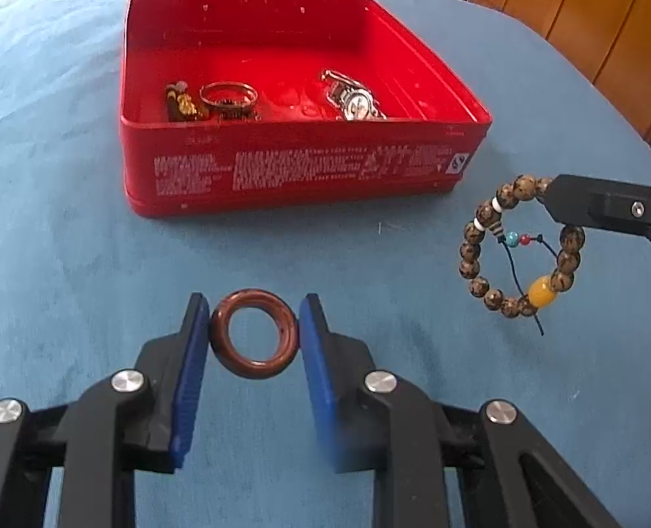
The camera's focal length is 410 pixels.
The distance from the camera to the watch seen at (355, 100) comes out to 0.316 m.
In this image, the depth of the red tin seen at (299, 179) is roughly 0.238 m.
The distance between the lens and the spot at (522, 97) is 0.474 m.
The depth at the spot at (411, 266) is 0.255 m.
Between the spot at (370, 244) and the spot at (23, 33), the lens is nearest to the spot at (370, 244).
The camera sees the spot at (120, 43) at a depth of 0.316 m.
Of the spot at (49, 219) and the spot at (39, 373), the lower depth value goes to the spot at (39, 373).
